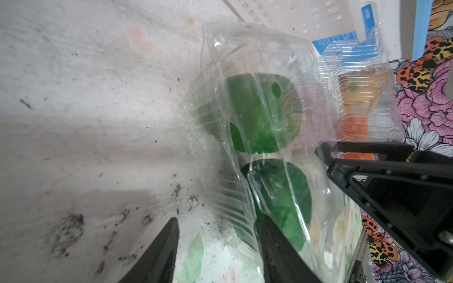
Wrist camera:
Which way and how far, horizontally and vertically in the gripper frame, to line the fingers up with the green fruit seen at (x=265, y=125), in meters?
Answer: You'd move 0.031 m to the right and 0.043 m up.
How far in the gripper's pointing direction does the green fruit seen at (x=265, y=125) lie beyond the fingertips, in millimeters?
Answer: 44 mm from the fingertips.
